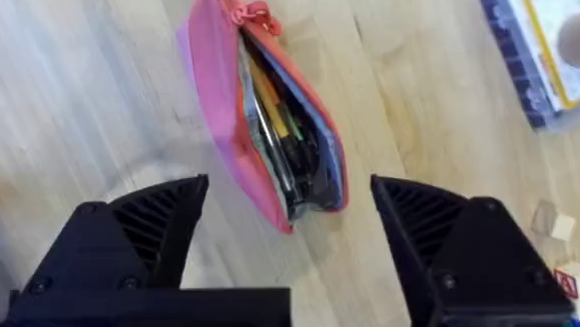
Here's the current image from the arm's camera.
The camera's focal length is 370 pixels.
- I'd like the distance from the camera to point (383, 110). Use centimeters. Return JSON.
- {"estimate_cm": 40.5}
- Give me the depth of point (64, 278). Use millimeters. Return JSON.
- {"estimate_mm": 110}
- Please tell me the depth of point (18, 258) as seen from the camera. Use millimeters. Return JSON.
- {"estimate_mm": 345}
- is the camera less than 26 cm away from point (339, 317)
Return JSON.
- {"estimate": false}
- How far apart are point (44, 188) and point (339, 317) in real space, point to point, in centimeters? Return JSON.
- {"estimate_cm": 33.8}
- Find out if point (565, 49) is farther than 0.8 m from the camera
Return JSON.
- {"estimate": false}
